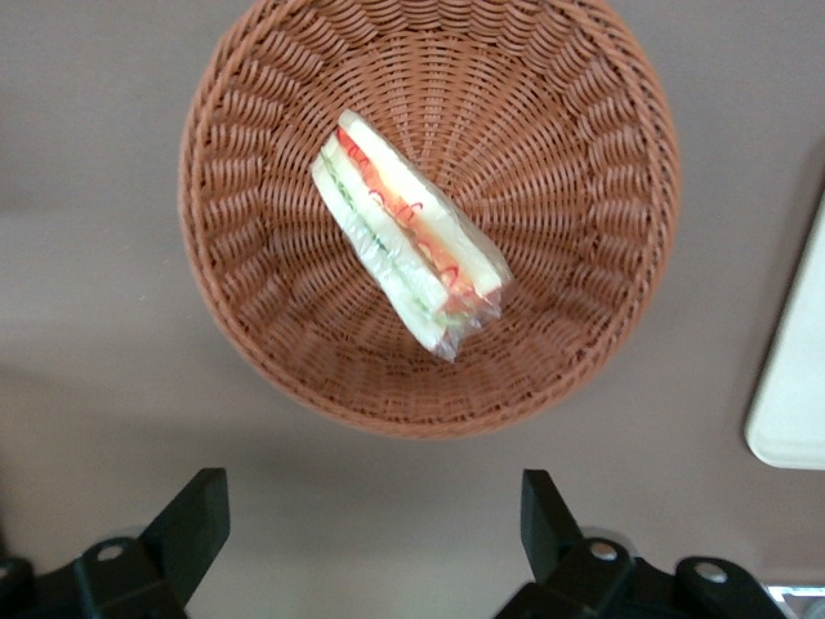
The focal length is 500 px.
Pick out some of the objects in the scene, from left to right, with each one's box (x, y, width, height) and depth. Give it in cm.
1. brown wicker basket: [180, 0, 499, 437], 31.2 cm
2. wrapped sandwich: [312, 110, 200, 251], 23.9 cm
3. white plastic tray: [745, 199, 80, 270], 39.8 cm

